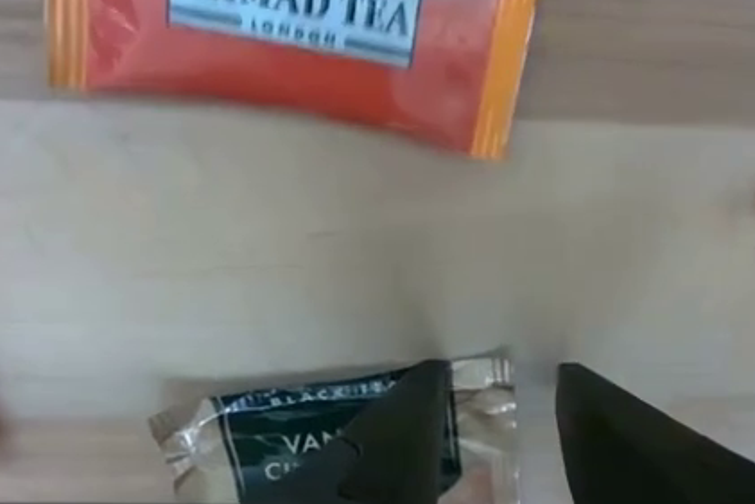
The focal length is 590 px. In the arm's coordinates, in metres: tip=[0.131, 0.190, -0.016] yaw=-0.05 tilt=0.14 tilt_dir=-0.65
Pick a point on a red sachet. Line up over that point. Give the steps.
Red sachet: at (289, 36)
Spot straight below the gripper: (501, 381)
Gap right in the image ≈ -0.033 m
Gap up in the image ≈ 0.060 m
Image right, in the arm's axes = (cos(yaw), sin(yaw)) = (cos(-0.05), sin(-0.05)) = (0.999, -0.050)
Image up, in the arm's axes = (-sin(yaw), cos(yaw)) = (0.050, 0.999)
Move = gap right · image right + gap up · image up = -0.033 · (0.999, -0.050) + 0.060 · (0.050, 0.999) = (-0.030, 0.062) m
Target = tip + move = (0.131, 0.190) + (-0.030, 0.062) = (0.101, 0.252) m
Length of the move = √((-0.030)² + 0.062²) = 0.069 m
Lined up before moving (within 0.02 m)? 0.069 ≥ 0.02, so no
